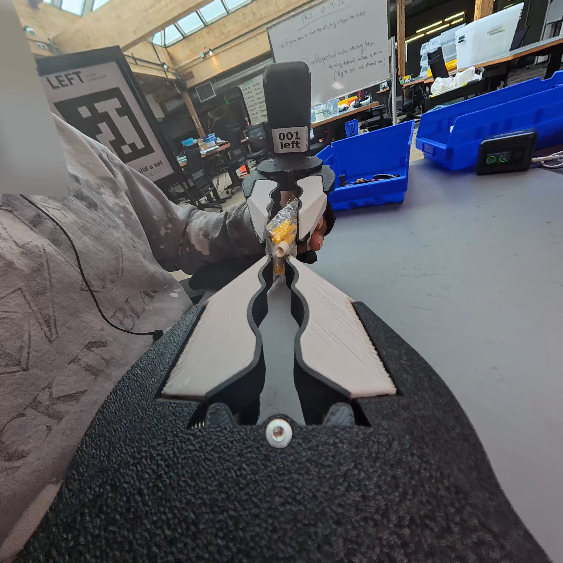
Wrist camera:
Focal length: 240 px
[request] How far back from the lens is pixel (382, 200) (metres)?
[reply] About 0.469 m.
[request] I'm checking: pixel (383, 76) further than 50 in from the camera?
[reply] Yes.
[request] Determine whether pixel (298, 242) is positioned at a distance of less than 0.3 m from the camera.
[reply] Yes.
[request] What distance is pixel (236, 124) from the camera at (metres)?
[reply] About 4.174 m.
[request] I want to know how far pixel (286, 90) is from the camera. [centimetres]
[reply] About 22.5 cm.
